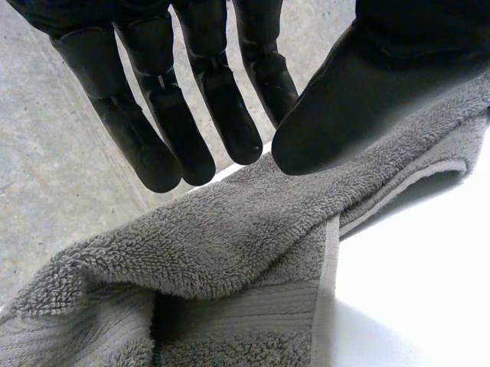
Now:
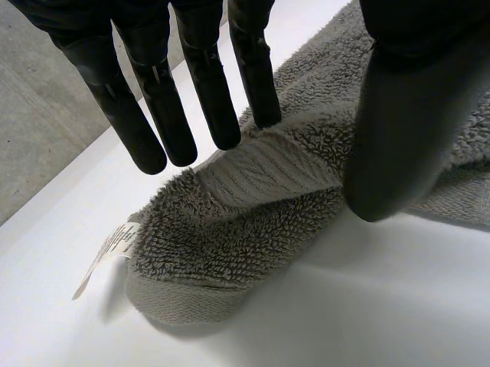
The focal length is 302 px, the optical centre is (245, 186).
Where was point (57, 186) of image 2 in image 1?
hidden
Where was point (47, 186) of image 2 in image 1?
hidden
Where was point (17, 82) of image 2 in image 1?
[105, 139]
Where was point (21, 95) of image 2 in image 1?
[105, 152]
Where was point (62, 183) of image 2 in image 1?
hidden
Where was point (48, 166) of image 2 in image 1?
[106, 227]
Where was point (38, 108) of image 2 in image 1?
[115, 167]
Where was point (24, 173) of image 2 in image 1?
[81, 230]
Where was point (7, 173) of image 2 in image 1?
[64, 227]
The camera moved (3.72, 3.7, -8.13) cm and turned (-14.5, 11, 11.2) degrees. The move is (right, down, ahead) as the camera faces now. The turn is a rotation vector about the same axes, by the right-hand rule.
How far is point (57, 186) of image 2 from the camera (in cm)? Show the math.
Same point in image 1: hidden, so can't triangulate
Depth by eye ~ 46.9 cm
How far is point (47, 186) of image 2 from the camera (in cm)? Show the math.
Same point in image 1: hidden, so can't triangulate
Depth by eye ~ 50.6 cm
